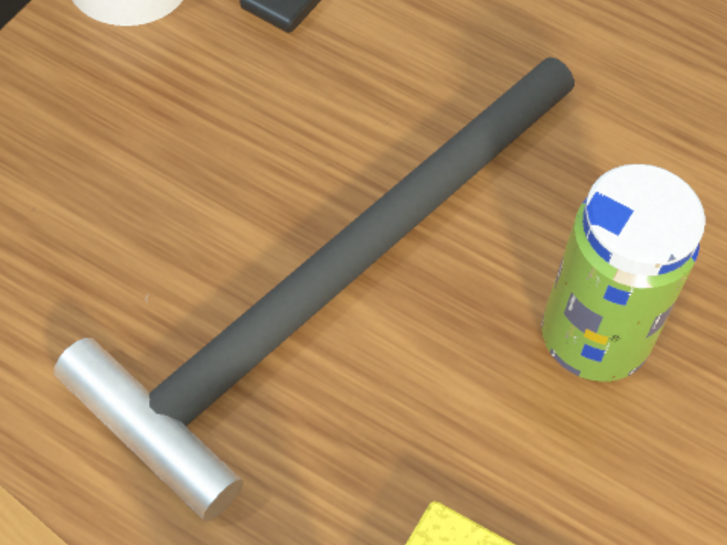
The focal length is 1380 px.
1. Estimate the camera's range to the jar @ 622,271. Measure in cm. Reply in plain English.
It's about 64.1 cm away.
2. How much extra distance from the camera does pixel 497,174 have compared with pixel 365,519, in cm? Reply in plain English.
Just about 11.3 cm.
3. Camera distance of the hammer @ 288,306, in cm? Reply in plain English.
Somewhere near 71.8 cm.
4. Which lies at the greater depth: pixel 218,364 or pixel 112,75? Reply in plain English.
Pixel 112,75, it's more distant.
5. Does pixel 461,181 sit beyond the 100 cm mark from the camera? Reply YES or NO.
NO
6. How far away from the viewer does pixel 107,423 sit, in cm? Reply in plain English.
68.8 cm, roughly.
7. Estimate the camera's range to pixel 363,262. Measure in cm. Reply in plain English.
Somewhere near 74.1 cm.
